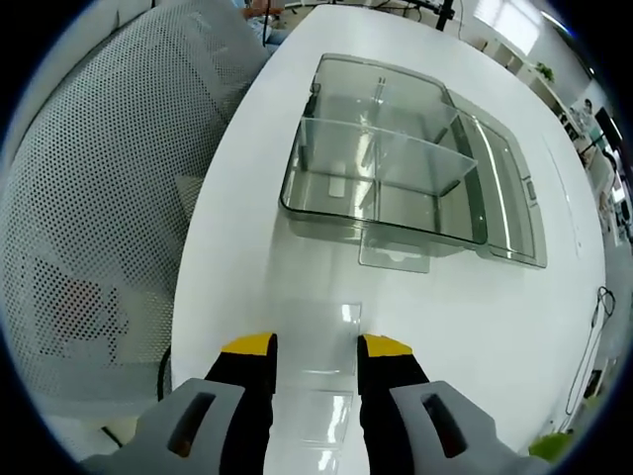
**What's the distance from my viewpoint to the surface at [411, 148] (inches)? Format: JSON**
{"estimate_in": 4.1}

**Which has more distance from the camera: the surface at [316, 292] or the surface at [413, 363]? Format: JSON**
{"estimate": "surface at [316, 292]"}

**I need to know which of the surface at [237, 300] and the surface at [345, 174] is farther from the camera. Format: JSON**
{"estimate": "surface at [345, 174]"}

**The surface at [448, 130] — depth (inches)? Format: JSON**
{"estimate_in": 5.1}

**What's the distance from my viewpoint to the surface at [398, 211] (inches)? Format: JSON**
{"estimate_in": 5.5}

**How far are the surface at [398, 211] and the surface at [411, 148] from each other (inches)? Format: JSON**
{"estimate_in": 1.9}

